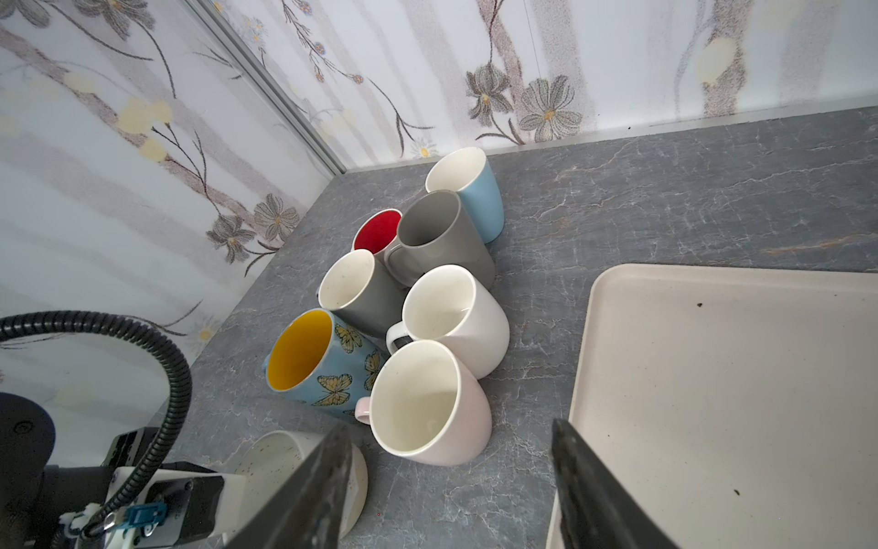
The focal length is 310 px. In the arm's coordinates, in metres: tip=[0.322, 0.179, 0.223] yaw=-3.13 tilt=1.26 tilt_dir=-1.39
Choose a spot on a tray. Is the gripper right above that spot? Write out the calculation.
Tray: pixel (724, 408)
Going straight down, the gripper lands at: (575, 517)
Offset right in the image ≈ 0.122 m
Offset up in the image ≈ 0.053 m
Image right, in the arm's axes = (cos(yaw), sin(yaw)) = (cos(-3.13), sin(-3.13)) = (-1.000, -0.012)
Image up, in the arm's axes = (-sin(yaw), cos(yaw)) = (0.012, -1.000)
Move = offset right × image right + offset up × image up = 0.122 × (-1.000, -0.012) + 0.053 × (0.012, -1.000) = (-0.121, -0.054) m
Goal = tip + move = (0.322, 0.179) + (-0.121, -0.054) = (0.201, 0.125) m
Distance to move = √((-0.121)² + (-0.054)²) = 0.133 m
Lined up (within 0.02 m)? 0.133 ≥ 0.02, so no
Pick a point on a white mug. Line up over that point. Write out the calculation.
White mug: pixel (452, 309)
Going straight down, the gripper lands at: (575, 517)
Offset right in the image ≈ -0.074 m
Offset up in the image ≈ 0.170 m
Image right, in the arm's axes = (cos(yaw), sin(yaw)) = (cos(-3.13), sin(-3.13)) = (-1.000, -0.012)
Image up, in the arm's axes = (-sin(yaw), cos(yaw)) = (0.012, -1.000)
Move = offset right × image right + offset up × image up = -0.074 × (-1.000, -0.012) + 0.170 × (0.012, -1.000) = (0.076, -0.169) m
Goal = tip + move = (0.322, 0.179) + (0.076, -0.169) = (0.398, 0.010) m
Distance to move = √(0.076² + (-0.169)²) = 0.185 m
Already lined up (within 0.02 m)? 0.185 ≥ 0.02, so no
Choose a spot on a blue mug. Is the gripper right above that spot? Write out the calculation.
Blue mug: pixel (477, 187)
Going straight down, the gripper lands at: (575, 517)
Offset right in the image ≈ -0.015 m
Offset up in the image ≈ 0.281 m
Image right, in the arm's axes = (cos(yaw), sin(yaw)) = (cos(-3.13), sin(-3.13)) = (-1.000, -0.012)
Image up, in the arm's axes = (-sin(yaw), cos(yaw)) = (0.012, -1.000)
Move = offset right × image right + offset up × image up = -0.015 × (-1.000, -0.012) + 0.281 × (0.012, -1.000) = (0.018, -0.281) m
Goal = tip + move = (0.322, 0.179) + (0.018, -0.281) = (0.340, -0.102) m
Distance to move = √(0.018² + (-0.281)²) = 0.282 m
Lined up (within 0.02 m)? 0.282 ≥ 0.02, so no
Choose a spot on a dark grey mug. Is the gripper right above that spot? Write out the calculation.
Dark grey mug: pixel (428, 225)
Going straight down, the gripper lands at: (575, 517)
Offset right in the image ≈ -0.083 m
Offset up in the image ≈ 0.262 m
Image right, in the arm's axes = (cos(yaw), sin(yaw)) = (cos(-3.13), sin(-3.13)) = (-1.000, -0.012)
Image up, in the arm's axes = (-sin(yaw), cos(yaw)) = (0.012, -1.000)
Move = offset right × image right + offset up × image up = -0.083 × (-1.000, -0.012) + 0.262 × (0.012, -1.000) = (0.086, -0.261) m
Goal = tip + move = (0.322, 0.179) + (0.086, -0.261) = (0.408, -0.082) m
Distance to move = √(0.086² + (-0.261)²) = 0.275 m
Lined up (within 0.02 m)? 0.275 ≥ 0.02, so no
